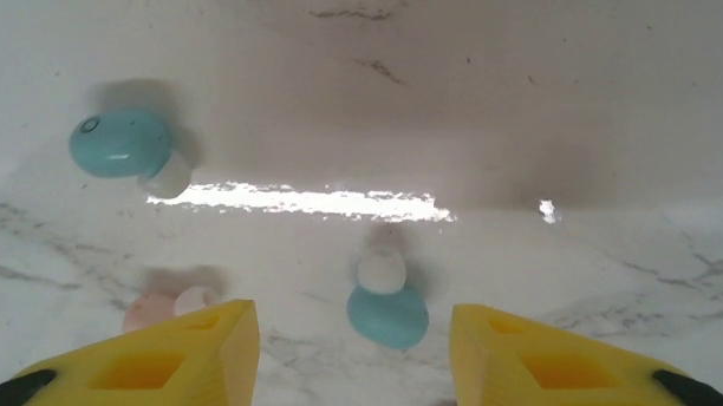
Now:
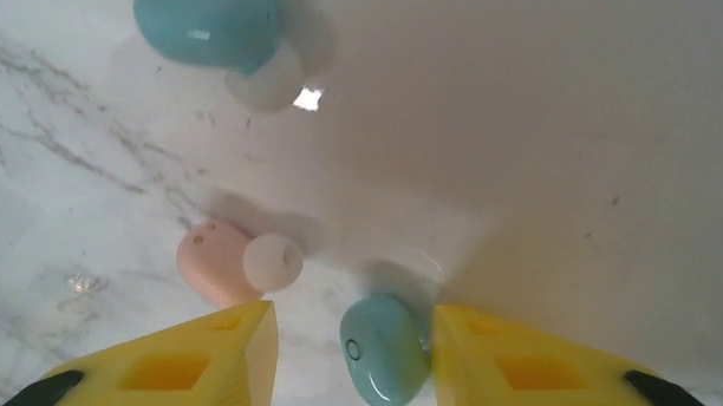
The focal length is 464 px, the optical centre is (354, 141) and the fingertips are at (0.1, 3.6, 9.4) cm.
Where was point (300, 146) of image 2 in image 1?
[199, 217]
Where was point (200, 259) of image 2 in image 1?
[142, 321]
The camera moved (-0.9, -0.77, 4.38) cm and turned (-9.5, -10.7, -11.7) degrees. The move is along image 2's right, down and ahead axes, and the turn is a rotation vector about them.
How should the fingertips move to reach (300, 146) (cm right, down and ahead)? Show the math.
In image 1: (199, 217)
Lens distortion: small
Without the rotation = (199, 217) rotated by (9.5, 10.7, 11.7) degrees = (287, 115)
Disparity in y = 115 - 146 = -31 px
Pixels from centre = 115 - 141 = -26 px
Depth = (focal length * move down - pixels from centre * move ahead) / disparity = (464 * (-0.77) - (-26) * 4.38) / (-31) = (-357.28 - (-113.88)) / (-31) = -243.4 / (-31) = 7.9 cm
Right of the camera = (x - centre x) * depth / focal length = (300 - 354) * 7.9 / 464 = -0.9 cm
Down from the camera = (y - centre y) * depth / focal length = (146 - 141) * 7.9 / 464 = 0.1 cm
From the fingertips = (right, down, depth) - fingertips = (-0.9, 0.1, 7.9) - (0.1, 3.6, 9.4) = (-1.0, -3.5, -1.5) cm
Between the fingers? no
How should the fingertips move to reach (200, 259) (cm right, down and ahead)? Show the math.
In image 1: (142, 321)
Lens distortion: small
Without the rotation = (142, 321) rotated by (9.5, 10.7, 11.7) degrees = (225, 196)
Disparity in y = 196 - 259 = -63 px
Pixels from centre = 196 - 141 = 55 px
Depth = (focal length * move down - pixels from centre * move ahead) / disparity = (464 * (-0.77) - 55 * 4.38) / (-63) = (-357.28 - 240.9) / (-63) = -598.18 / (-63) = 9.5 cm
Right of the camera = (x - centre x) * depth / focal length = (200 - 354) * 9.5 / 464 = -3.2 cm
Down from the camera = (y - centre y) * depth / focal length = (259 - 141) * 9.5 / 464 = 2.4 cm
From the fingertips = (right, down, depth) - fingertips = (-3.2, 2.4, 9.5) - (0.1, 3.6, 9.4) = (-3.3, -1.2, 0.1) cm
Between the fingers? maybe
